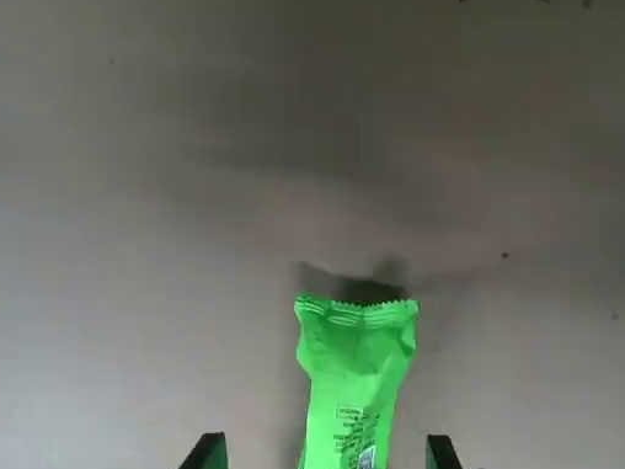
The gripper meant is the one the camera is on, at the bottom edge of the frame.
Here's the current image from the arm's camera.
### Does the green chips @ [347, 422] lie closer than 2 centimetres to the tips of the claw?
No.

